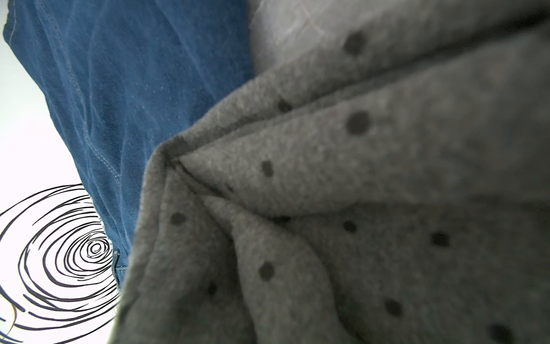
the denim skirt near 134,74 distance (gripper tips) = 126 millimetres
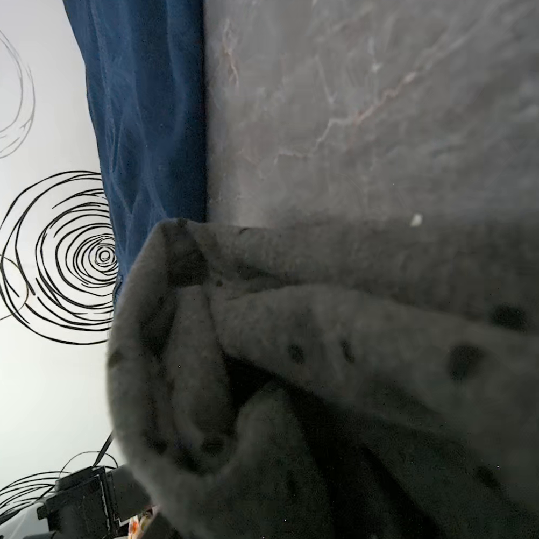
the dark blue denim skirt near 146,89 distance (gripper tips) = 177 millimetres
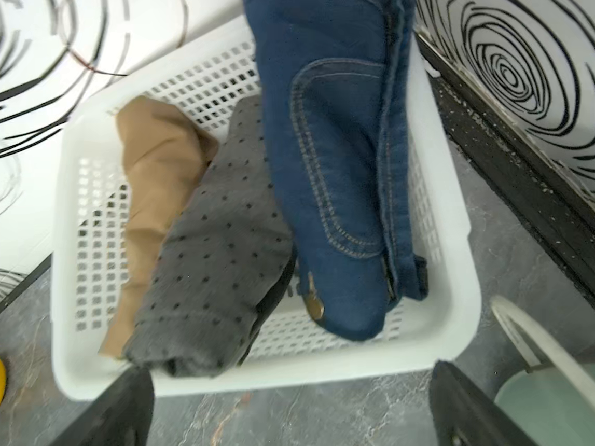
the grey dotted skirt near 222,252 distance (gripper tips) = 172 millimetres
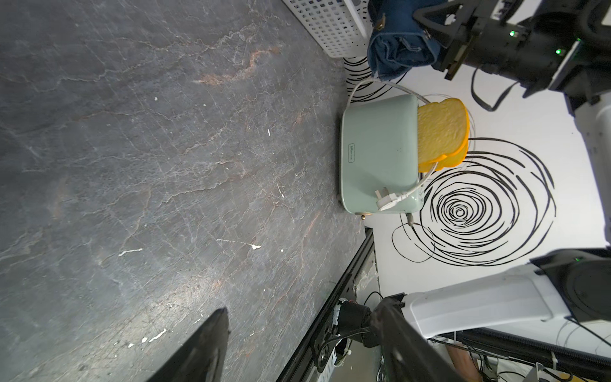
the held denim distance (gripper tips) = 429 millimetres
